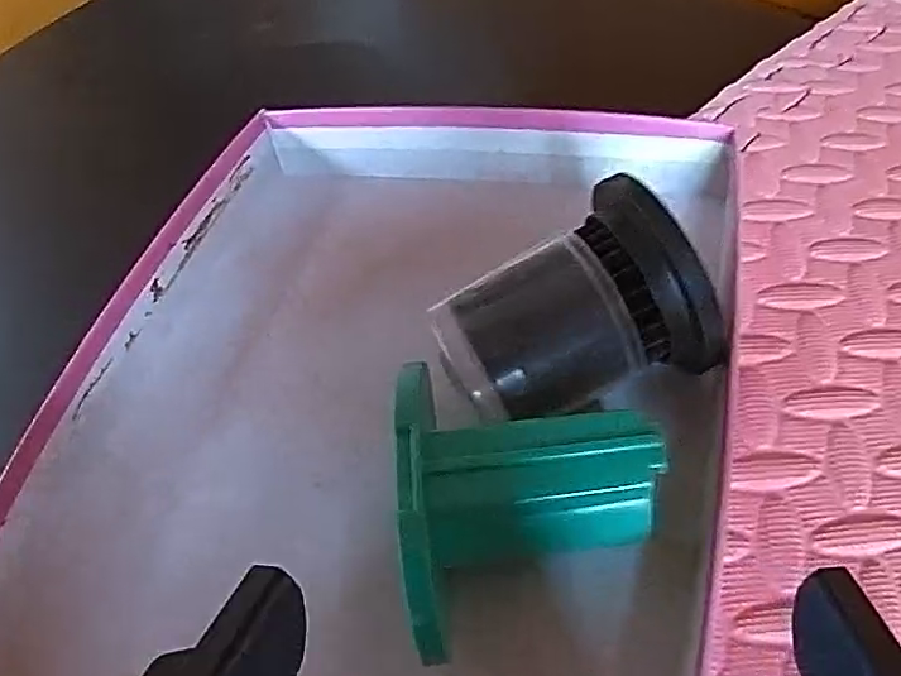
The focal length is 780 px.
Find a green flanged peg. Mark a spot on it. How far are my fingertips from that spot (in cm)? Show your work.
Where the fingertips would meet: pixel (555, 574), depth ≈ 12.9 cm
Green flanged peg: pixel (560, 480), depth ≈ 16.7 cm
Forward = object depth - fingertip depth = 16.7 - 12.9 = 3.8 cm
Right of the fingertips ≈ 0.1 cm
Down from the fingertips ≈ -1.1 cm
Total distance = √(forward² + right² + down²) = √(3.8² + 0.1² + (-1.1)²) = 4.0 cm
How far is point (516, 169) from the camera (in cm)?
28.1
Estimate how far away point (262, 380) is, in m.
0.233
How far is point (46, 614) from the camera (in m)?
0.183
